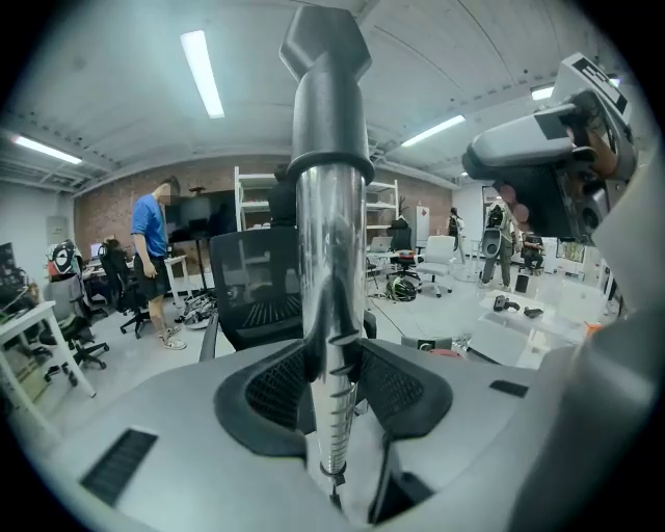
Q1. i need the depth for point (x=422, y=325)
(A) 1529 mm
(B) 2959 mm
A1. (A)

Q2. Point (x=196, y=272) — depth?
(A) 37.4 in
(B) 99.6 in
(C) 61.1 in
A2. (B)

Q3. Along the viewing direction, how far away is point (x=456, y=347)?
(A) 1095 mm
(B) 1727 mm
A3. (A)

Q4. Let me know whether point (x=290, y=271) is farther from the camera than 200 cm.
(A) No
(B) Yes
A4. (A)

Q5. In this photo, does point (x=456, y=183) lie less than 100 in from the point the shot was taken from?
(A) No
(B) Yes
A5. (A)

